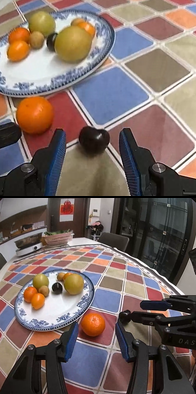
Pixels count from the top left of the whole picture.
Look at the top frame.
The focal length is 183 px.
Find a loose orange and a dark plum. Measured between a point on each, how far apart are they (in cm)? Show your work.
Loose orange: at (34, 115), depth ≈ 16.6 cm
Dark plum: at (94, 139), depth ≈ 15.1 cm
Difference in the image plane ≈ 5.9 cm
Depth difference = 16.6 - 15.1 = 1.5 cm
Distance = √(difference in the image plane² + depth difference²) = √(5.9² + 1.5²) = 6.1 cm
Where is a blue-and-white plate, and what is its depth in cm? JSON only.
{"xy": [19, 85], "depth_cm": 22.5}
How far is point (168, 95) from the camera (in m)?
0.196
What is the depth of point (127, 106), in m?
0.195
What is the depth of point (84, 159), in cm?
16.1
